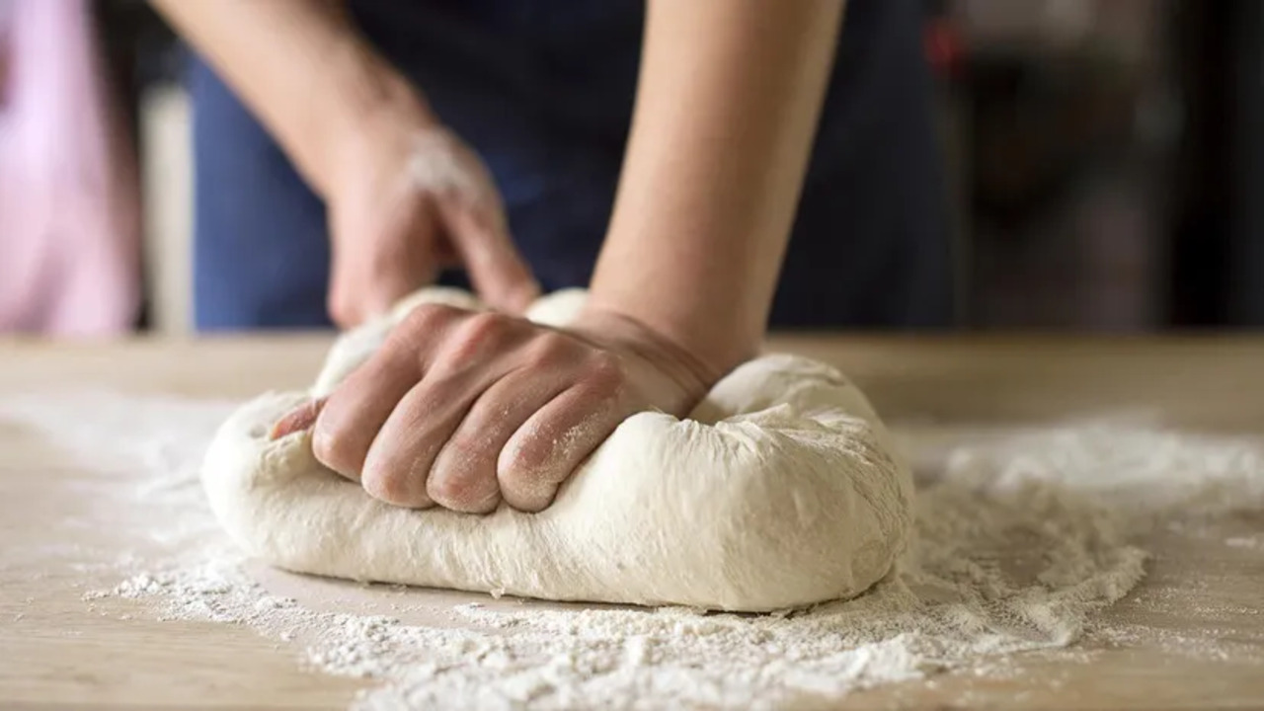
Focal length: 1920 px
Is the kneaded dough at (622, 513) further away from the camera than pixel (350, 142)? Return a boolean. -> False
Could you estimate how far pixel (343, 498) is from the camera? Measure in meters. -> Roughly 0.774 m.
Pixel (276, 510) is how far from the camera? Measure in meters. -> That's 0.776 m.
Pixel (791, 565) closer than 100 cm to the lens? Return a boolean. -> True
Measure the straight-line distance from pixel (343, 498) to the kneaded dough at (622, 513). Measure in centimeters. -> ~12.0 cm
